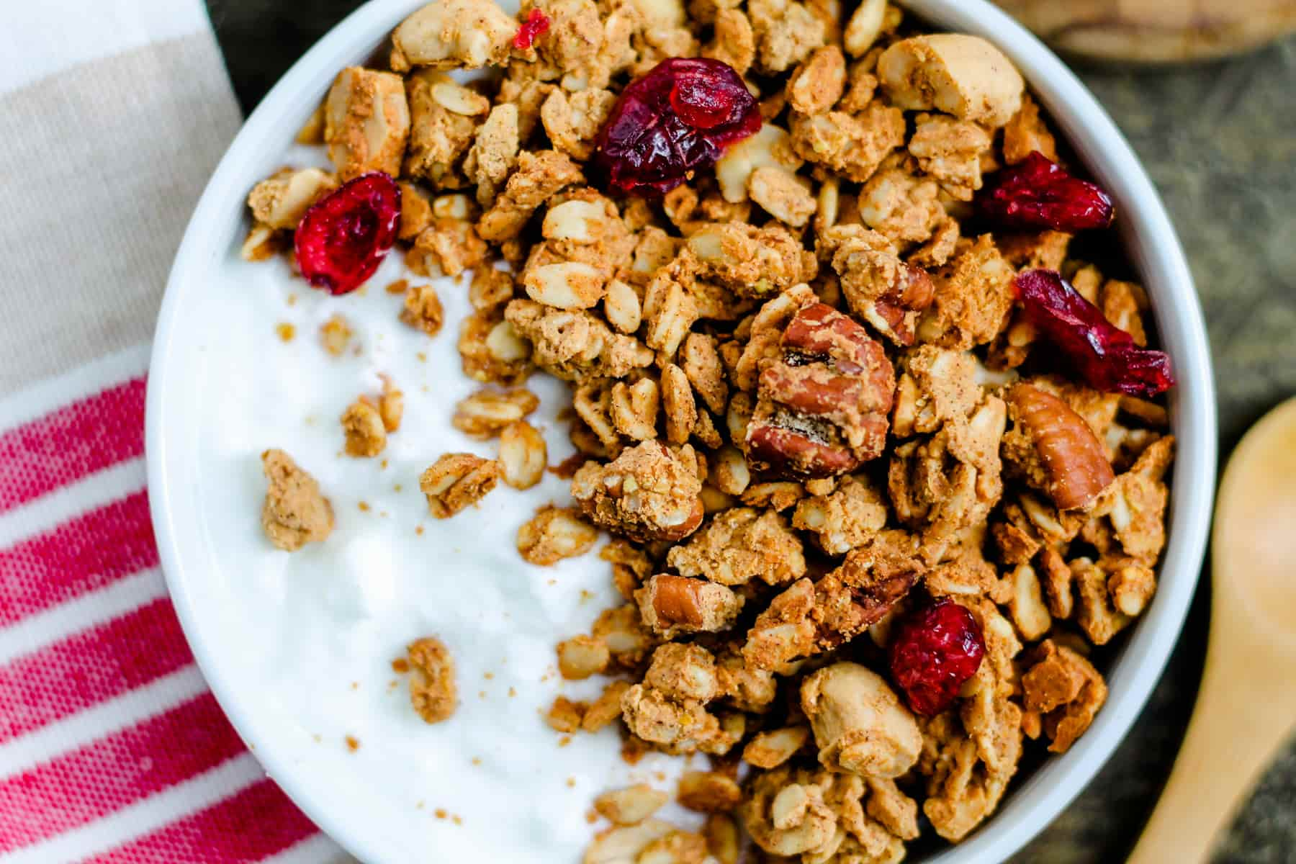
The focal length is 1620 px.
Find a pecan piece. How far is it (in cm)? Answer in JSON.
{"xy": [822, 398], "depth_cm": 18.6}
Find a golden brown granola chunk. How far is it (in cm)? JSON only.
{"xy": [641, 494], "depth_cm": 19.2}
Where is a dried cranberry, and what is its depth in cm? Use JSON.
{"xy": [674, 124], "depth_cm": 19.5}
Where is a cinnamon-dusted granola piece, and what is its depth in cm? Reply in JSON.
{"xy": [835, 603], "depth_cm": 19.4}
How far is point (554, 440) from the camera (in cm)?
20.6
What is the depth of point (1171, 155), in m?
0.231
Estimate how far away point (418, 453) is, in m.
0.203
